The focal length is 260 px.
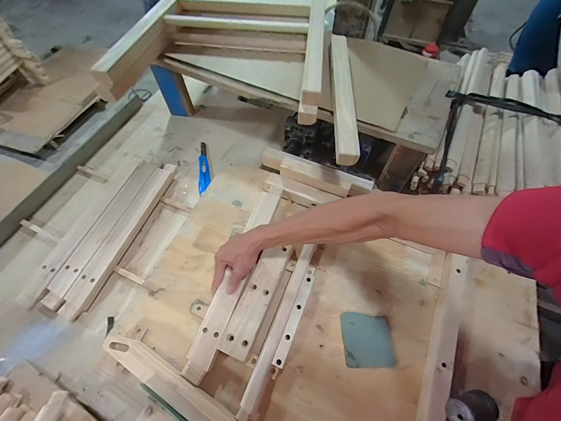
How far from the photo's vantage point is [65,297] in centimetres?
57.2

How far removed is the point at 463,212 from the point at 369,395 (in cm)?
37.8

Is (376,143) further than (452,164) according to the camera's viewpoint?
Yes

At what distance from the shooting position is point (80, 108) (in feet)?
6.29

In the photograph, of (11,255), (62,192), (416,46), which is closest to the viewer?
(11,255)

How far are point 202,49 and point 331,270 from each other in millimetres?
679

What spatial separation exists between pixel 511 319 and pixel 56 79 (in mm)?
2867

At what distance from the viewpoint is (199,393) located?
0.46 m

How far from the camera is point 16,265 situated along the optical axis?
64.4 centimetres

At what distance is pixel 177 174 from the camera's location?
0.78m

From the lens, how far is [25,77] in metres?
1.96

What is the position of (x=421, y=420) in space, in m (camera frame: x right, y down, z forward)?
(0.235, 0.351, 0.442)

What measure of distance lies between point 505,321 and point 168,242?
77.1cm

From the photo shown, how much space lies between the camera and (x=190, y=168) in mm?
783

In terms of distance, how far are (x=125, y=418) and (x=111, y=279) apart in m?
0.29

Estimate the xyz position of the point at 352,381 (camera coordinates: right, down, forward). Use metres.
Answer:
(0.134, 0.316, 0.490)

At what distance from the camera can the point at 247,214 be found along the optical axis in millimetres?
673

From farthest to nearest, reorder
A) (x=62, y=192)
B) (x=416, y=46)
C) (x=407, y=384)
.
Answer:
(x=416, y=46) > (x=62, y=192) > (x=407, y=384)

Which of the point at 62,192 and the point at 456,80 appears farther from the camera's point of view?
the point at 62,192

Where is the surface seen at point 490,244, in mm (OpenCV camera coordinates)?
(210, 34, 265)

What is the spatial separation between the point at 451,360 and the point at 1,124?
266.4 cm

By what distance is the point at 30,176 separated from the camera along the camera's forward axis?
151.6 centimetres

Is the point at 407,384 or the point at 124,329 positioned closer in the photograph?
the point at 407,384
